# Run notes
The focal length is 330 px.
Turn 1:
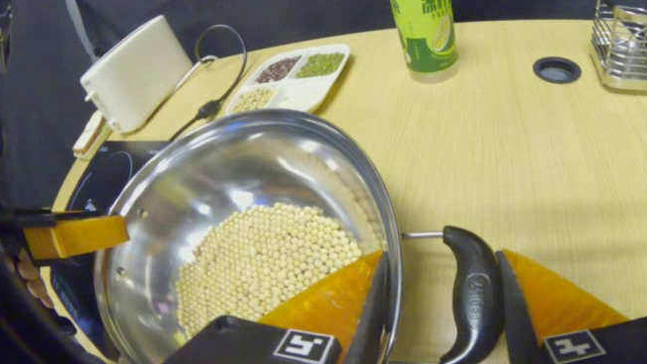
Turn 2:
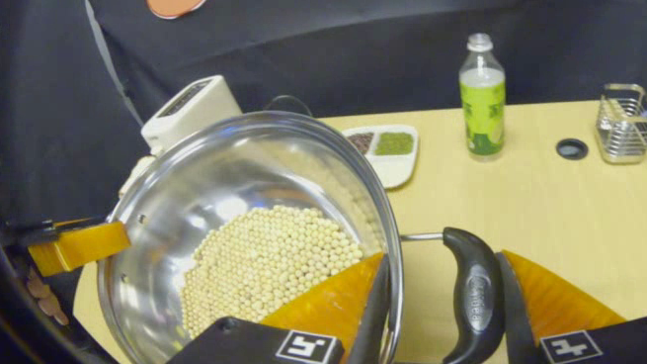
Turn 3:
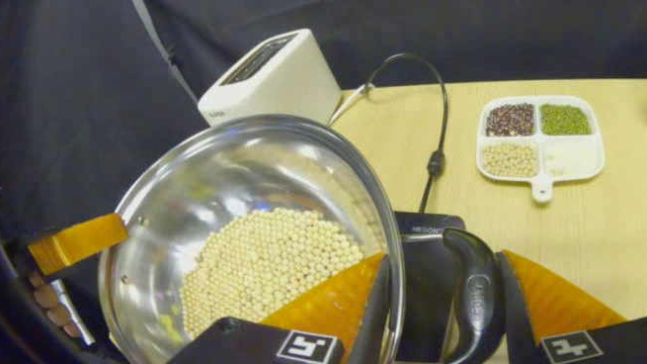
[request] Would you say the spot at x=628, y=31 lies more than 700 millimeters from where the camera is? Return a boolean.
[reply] False
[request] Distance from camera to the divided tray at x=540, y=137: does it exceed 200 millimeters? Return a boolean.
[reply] True
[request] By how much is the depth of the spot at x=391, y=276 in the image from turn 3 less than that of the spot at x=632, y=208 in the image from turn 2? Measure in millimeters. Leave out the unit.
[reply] 136
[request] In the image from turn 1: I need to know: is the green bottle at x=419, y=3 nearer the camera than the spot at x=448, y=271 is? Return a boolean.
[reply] False
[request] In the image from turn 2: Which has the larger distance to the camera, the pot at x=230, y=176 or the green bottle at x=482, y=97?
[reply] green bottle
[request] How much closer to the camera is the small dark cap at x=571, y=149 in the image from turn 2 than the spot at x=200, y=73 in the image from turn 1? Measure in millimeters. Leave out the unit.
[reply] 244
